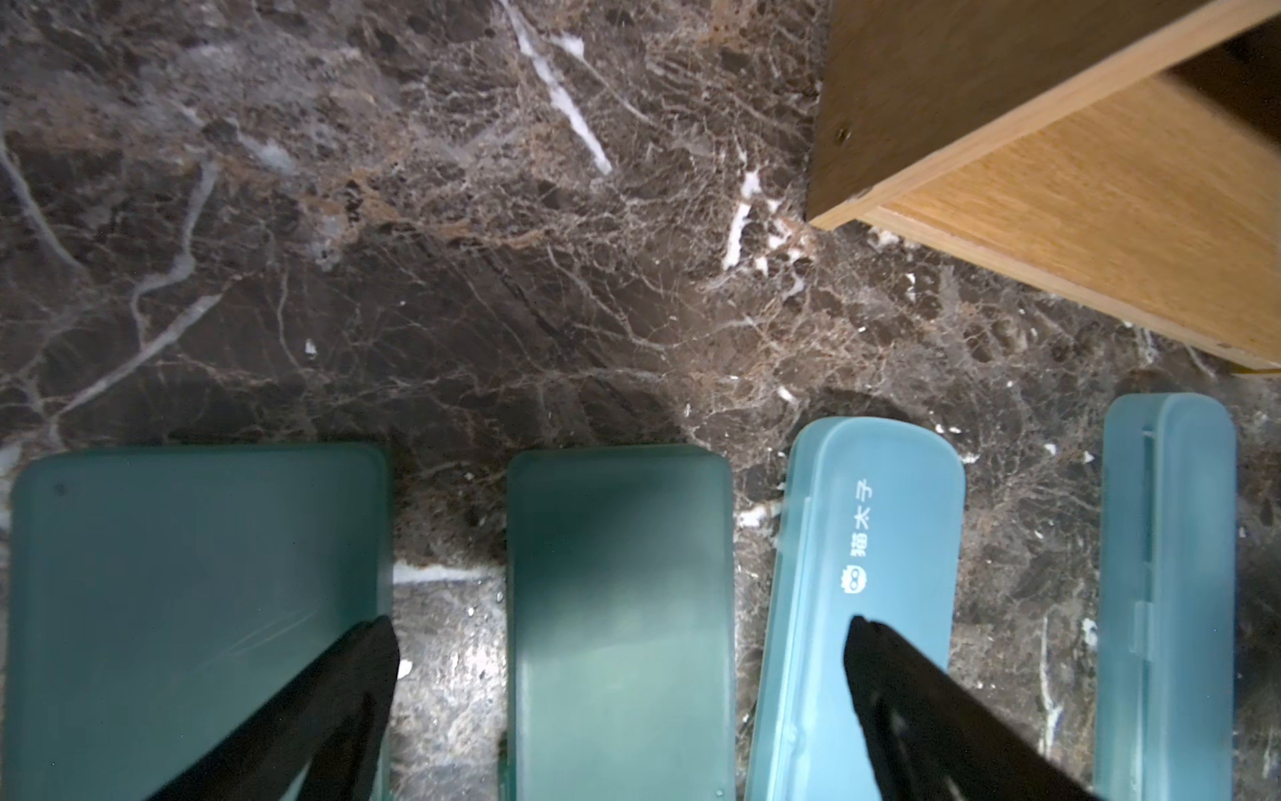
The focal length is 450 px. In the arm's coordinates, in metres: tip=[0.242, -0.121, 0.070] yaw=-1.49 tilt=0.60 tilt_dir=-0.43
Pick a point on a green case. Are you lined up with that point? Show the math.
Green case: at (620, 518)
Spot straight below the gripper: (594, 587)
Gap right in the image ≈ 0.008 m
Gap up in the image ≈ 0.018 m
Image right, in the arm's axes = (cos(yaw), sin(yaw)) = (cos(-1.49), sin(-1.49)) = (0.081, -0.997)
Image up, in the arm's axes = (-sin(yaw), cos(yaw)) = (0.997, 0.081)
Move = gap right × image right + gap up × image up = 0.008 × (0.081, -0.997) + 0.018 × (0.997, 0.081) = (0.019, -0.007) m
Goal = tip + move = (0.242, -0.121) + (0.019, -0.007) = (0.261, -0.128) m
Length of the move = √(0.019² + (-0.007)²) = 0.02025 m
Lined up (within 0.02 m)? 0.02025 ≥ 0.02, so no
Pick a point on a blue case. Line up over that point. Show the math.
Blue case: at (874, 502)
Spot straight below the gripper: (594, 587)
Gap right in the image ≈ 0.107 m
Gap up in the image ≈ 0.015 m
Image right, in the arm's axes = (cos(yaw), sin(yaw)) = (cos(-1.49), sin(-1.49)) = (0.081, -0.997)
Image up, in the arm's axes = (-sin(yaw), cos(yaw)) = (0.997, 0.081)
Move = gap right × image right + gap up × image up = 0.107 × (0.081, -0.997) + 0.015 × (0.997, 0.081) = (0.024, -0.105) m
Goal = tip + move = (0.242, -0.121) + (0.024, -0.105) = (0.266, -0.226) m
Length of the move = √(0.024² + (-0.105)²) = 0.108 m
Already lined up (within 0.02 m)? 0.108 ≥ 0.02, so no
